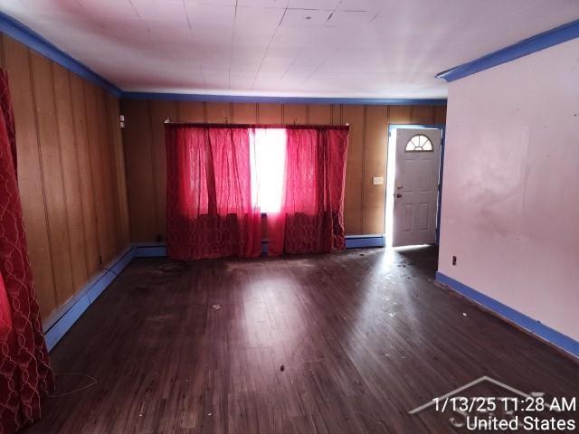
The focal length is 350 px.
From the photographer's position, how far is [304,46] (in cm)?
293

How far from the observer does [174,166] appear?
4992 mm

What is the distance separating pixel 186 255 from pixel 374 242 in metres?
3.06

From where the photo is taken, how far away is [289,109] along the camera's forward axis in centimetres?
537

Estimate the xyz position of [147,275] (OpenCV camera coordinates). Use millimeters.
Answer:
(-1822, 746, 4453)

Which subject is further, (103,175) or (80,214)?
(103,175)

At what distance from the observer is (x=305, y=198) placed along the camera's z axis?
5430 mm

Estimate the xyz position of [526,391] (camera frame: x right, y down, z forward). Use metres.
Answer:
(1.48, 1.09, 2.18)

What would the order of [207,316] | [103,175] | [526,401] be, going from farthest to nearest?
1. [103,175]
2. [207,316]
3. [526,401]

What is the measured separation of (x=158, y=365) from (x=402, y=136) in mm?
4771

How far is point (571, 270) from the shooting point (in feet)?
8.42

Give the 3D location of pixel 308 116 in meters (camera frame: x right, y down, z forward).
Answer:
(0.30, -1.58, 5.45)

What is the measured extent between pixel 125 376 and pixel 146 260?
2.94m

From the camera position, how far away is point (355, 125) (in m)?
5.57

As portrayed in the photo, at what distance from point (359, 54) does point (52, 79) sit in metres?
2.67

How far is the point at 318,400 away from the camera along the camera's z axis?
2.10 meters

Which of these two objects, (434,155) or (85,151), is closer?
(85,151)

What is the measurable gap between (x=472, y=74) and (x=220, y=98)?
3.30 m

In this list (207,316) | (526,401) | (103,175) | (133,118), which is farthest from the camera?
(133,118)

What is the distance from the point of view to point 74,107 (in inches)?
134

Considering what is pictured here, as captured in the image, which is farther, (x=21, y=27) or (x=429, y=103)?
(x=429, y=103)

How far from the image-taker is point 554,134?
267 cm

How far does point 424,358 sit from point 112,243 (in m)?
3.80
